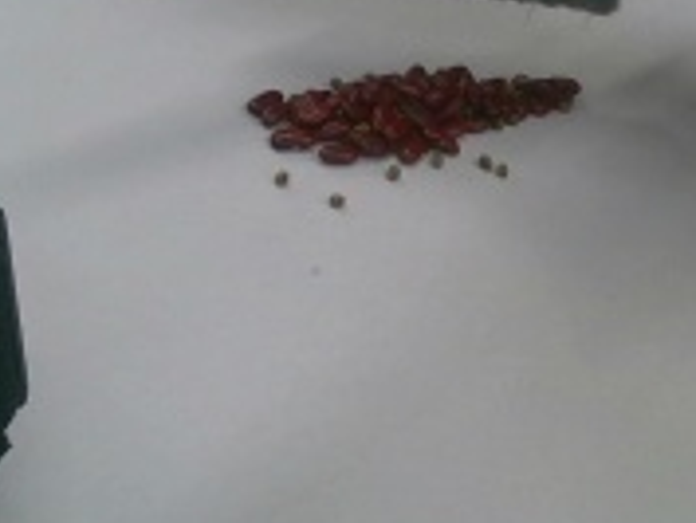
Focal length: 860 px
* **estimated depth of the spot at (485, 458):** 22cm
* **estimated depth of the spot at (458, 80):** 35cm
* **estimated depth of the spot at (465, 222):** 29cm
